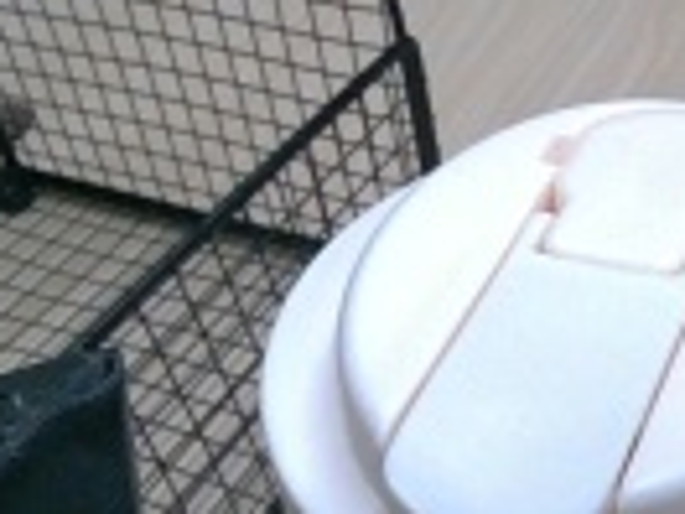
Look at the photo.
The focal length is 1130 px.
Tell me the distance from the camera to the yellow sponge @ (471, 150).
No yellow sponge in view.
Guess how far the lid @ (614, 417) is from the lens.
11 cm.
